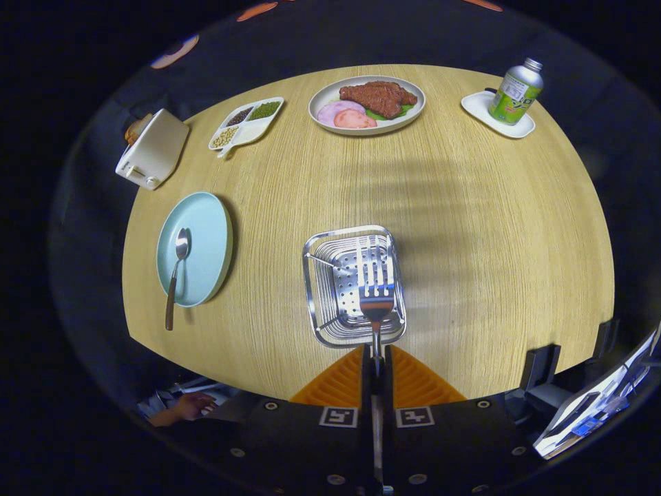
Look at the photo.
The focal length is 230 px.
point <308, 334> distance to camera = 27.9 centimetres.
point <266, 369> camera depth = 28.9 centimetres.
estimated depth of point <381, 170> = 29.5 centimetres.
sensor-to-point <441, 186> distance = 26.8 centimetres.
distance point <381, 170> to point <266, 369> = 37.7 centimetres.
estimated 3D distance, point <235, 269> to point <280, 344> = 14.5 centimetres.
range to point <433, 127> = 28.5 centimetres.
